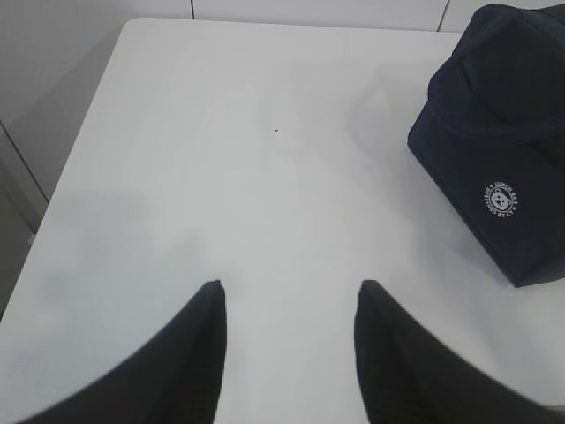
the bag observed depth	34.2cm
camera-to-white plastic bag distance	not in frame
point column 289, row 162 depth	51.1cm
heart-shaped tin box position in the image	no heart-shaped tin box in view
